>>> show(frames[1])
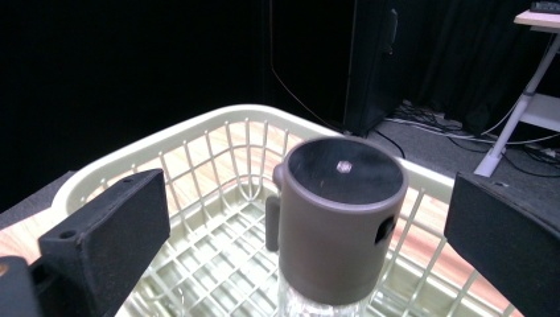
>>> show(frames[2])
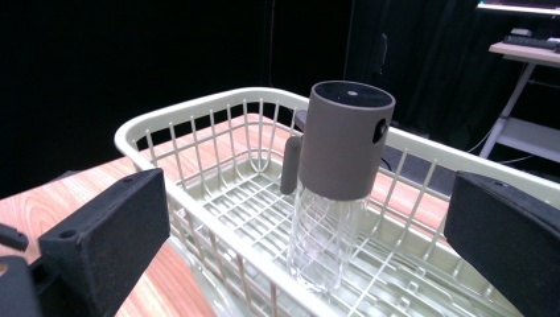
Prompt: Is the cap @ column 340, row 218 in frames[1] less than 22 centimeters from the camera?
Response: Yes.

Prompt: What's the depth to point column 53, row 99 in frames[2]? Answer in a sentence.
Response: It's roughly 102.4 centimeters from the lens.

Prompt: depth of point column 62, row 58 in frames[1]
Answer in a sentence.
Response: I'd say 95.9 centimeters.

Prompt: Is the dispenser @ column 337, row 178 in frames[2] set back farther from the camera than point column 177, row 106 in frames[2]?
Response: No.

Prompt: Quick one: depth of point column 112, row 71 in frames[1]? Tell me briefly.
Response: Depth: 108.3 centimeters.

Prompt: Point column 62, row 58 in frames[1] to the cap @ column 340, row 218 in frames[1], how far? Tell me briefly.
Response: Roughly 118.8 centimeters in a straight line.

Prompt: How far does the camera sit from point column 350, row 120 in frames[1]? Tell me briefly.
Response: Depth: 154.3 centimeters.

